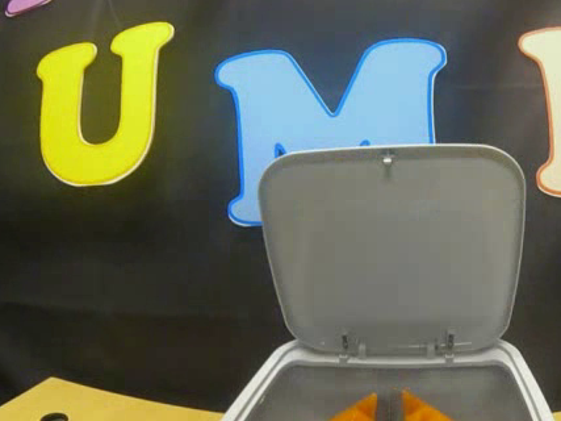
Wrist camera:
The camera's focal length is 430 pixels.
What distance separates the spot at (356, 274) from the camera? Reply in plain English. From the lens, the spot at (356, 274) is about 0.334 metres away.
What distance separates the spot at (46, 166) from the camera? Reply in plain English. From the lens, the spot at (46, 166) is about 0.697 metres away.
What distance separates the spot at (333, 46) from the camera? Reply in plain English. From the lens, the spot at (333, 46) is about 0.576 metres away.
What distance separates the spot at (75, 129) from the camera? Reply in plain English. From the lens, the spot at (75, 129) is about 0.671 metres away.
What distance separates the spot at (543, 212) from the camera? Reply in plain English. From the lens, the spot at (543, 212) is about 0.515 metres away.
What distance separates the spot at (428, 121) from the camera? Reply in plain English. From the lens, the spot at (428, 121) is about 0.549 metres away.
